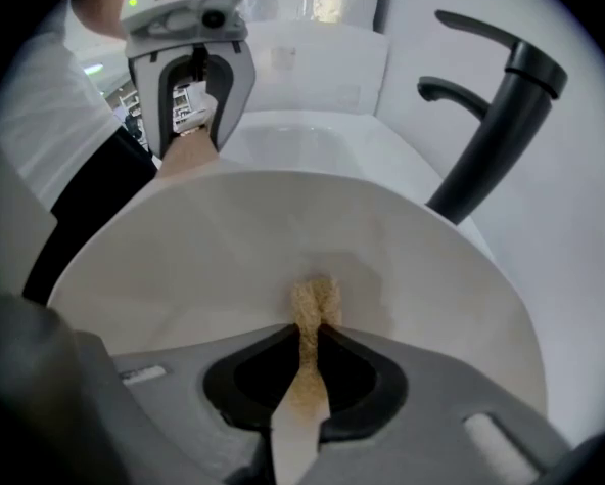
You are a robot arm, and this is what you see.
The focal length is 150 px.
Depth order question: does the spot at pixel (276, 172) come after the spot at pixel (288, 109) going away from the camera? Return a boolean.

False

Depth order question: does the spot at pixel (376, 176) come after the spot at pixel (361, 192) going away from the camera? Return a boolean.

True

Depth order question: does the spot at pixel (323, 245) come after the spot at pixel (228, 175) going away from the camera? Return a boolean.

True

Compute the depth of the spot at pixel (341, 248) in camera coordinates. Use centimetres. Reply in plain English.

Around 10.8 centimeters.

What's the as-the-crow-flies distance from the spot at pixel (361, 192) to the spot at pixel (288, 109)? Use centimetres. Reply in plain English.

Somewhere around 39.3 centimeters.

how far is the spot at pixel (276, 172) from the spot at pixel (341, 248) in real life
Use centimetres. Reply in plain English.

Roughly 6.7 centimeters in a straight line.

